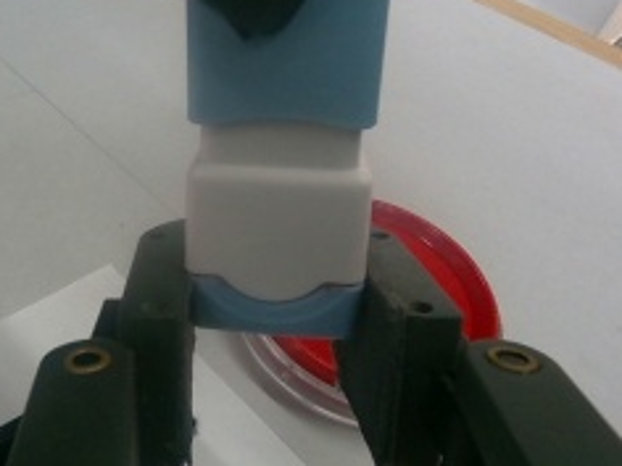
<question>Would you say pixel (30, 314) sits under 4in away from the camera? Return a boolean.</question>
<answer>false</answer>
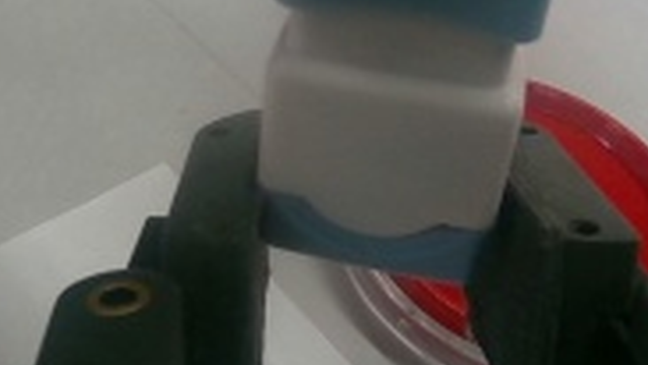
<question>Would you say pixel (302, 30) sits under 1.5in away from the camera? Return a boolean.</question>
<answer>false</answer>
